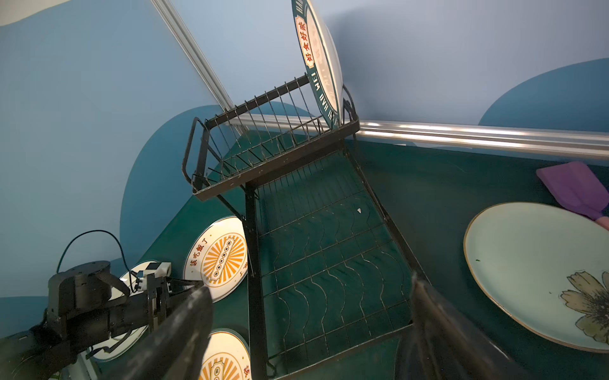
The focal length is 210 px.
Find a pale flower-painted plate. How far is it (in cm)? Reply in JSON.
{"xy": [536, 250], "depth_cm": 33.8}
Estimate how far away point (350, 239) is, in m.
0.447
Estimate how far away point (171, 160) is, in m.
0.703
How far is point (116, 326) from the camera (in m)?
0.351
